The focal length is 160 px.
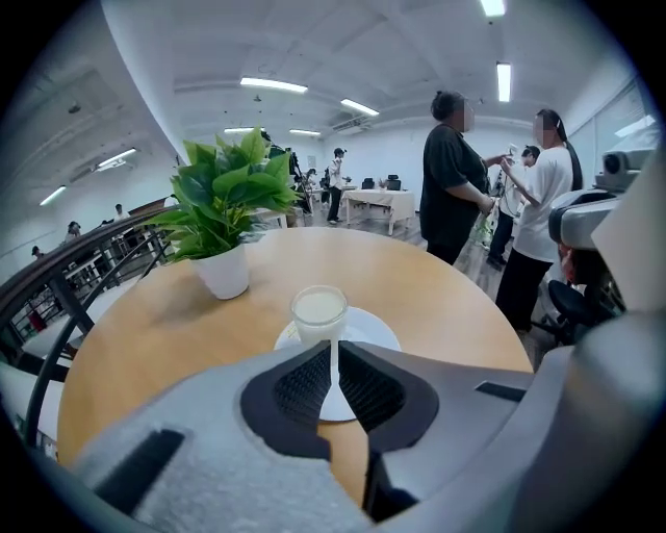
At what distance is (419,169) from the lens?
376.0 centimetres

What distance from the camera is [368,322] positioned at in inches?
8.35

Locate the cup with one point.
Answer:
(319, 311)

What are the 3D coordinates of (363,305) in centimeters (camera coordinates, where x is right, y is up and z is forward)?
(5.4, -7.2, 26.1)

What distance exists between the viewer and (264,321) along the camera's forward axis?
0.235m

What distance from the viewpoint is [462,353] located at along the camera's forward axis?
156 millimetres

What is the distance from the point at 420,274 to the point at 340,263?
196 mm

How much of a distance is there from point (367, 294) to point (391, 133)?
224.08 inches

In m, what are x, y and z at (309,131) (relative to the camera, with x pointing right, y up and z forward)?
(-0.802, 4.745, 4.608)

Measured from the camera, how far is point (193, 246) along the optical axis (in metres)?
0.214

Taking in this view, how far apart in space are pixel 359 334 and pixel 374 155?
5.829m

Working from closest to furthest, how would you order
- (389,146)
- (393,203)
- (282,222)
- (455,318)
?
(455,318) < (282,222) < (393,203) < (389,146)

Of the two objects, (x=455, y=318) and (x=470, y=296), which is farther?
(x=470, y=296)

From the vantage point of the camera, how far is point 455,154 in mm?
525

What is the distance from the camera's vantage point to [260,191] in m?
0.221

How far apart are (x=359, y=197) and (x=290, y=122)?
4.013 metres

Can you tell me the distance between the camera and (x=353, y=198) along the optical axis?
310.1 centimetres

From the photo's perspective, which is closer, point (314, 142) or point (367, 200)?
point (367, 200)
